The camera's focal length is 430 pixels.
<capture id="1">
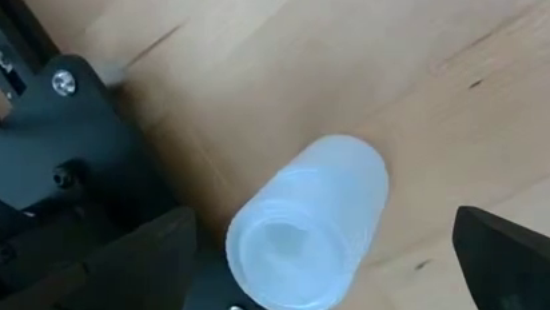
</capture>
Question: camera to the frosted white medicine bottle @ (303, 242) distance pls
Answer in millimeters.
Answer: 99 mm.

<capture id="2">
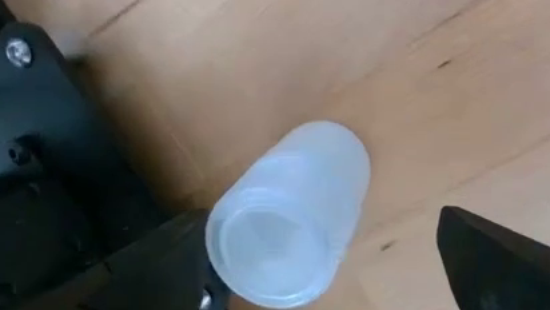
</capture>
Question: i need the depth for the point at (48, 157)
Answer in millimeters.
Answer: 160 mm.

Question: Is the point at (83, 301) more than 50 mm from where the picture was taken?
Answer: Yes.

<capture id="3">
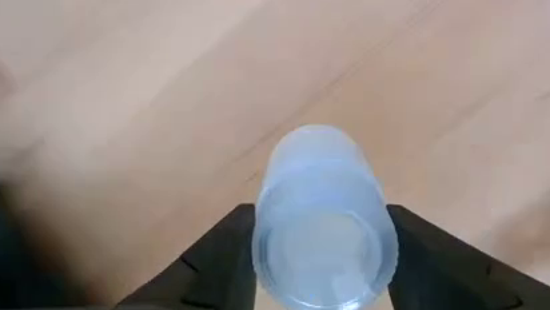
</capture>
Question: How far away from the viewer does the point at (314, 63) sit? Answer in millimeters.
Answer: 189 mm.

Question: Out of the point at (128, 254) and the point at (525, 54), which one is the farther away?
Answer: The point at (128, 254).

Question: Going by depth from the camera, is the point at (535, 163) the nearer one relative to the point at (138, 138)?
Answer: Yes.

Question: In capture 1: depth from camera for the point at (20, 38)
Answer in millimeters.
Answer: 178 mm.

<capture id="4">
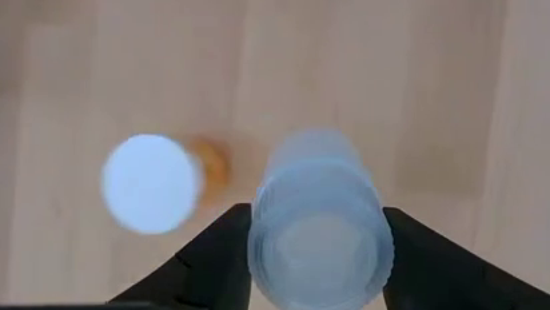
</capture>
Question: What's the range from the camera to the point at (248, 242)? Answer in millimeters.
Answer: 88 mm.

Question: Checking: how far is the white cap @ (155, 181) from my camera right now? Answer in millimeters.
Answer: 194 mm.

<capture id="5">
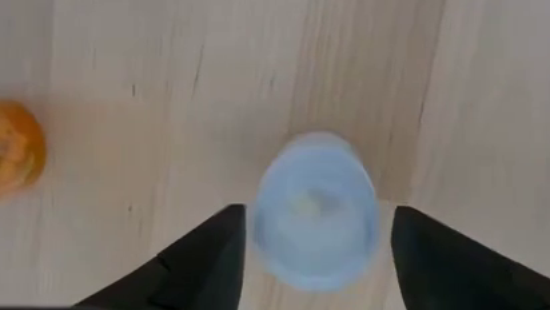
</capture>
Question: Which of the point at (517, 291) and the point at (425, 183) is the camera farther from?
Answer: The point at (425, 183).

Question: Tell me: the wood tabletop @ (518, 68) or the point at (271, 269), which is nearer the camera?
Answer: The point at (271, 269).

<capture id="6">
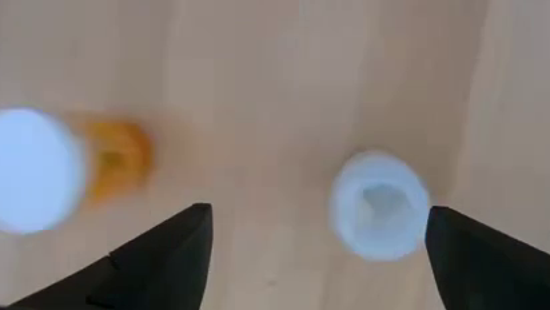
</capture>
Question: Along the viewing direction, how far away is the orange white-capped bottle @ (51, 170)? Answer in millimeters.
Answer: 154 mm.

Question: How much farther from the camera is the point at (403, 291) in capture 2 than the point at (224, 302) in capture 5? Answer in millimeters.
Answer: 73 mm.

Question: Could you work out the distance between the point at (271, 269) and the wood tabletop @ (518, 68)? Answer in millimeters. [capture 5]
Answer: 111 mm.

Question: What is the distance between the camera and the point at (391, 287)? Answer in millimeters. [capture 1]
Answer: 161 mm.

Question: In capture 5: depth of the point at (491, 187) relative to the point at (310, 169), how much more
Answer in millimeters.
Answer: 51 mm.

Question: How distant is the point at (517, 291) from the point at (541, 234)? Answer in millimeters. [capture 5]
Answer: 113 mm.

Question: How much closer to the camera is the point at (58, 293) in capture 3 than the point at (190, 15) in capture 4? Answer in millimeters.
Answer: 48 mm.

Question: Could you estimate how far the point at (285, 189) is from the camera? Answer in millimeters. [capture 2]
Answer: 92 mm.

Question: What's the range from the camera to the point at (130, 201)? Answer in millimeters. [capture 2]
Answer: 159 mm.

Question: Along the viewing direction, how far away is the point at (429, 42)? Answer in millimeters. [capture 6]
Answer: 189 mm.

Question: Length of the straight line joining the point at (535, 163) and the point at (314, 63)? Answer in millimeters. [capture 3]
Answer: 104 mm.

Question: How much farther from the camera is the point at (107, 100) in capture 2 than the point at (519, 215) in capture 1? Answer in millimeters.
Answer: 41 mm.

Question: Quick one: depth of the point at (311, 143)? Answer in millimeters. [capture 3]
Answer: 120 mm.

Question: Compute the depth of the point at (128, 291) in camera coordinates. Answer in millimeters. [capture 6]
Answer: 65 mm.

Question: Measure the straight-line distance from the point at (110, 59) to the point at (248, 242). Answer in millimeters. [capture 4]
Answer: 217 mm.

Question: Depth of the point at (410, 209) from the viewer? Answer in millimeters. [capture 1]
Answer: 149 mm.

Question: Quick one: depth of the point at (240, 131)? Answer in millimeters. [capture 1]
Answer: 166 mm.

